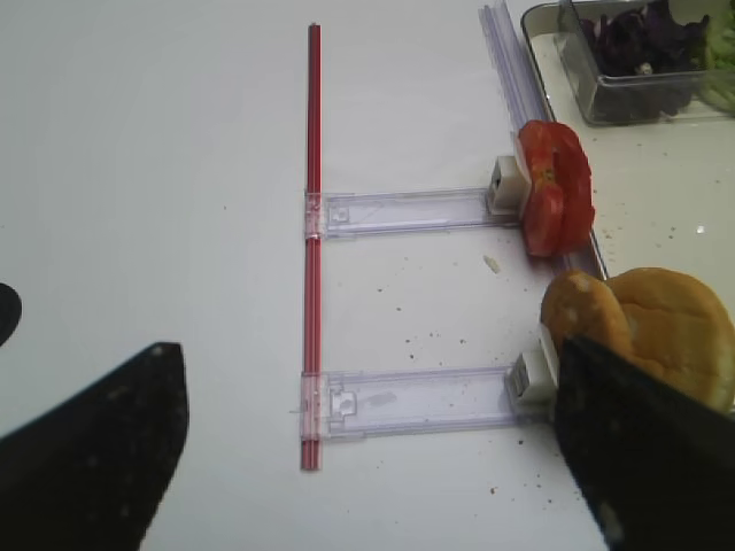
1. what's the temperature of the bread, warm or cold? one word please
unknown
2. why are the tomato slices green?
they're not green, they're red
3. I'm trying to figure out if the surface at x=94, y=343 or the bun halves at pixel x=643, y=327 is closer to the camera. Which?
The bun halves at pixel x=643, y=327.
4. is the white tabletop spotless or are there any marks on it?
it has small dark specks and crumbs scattered on it.
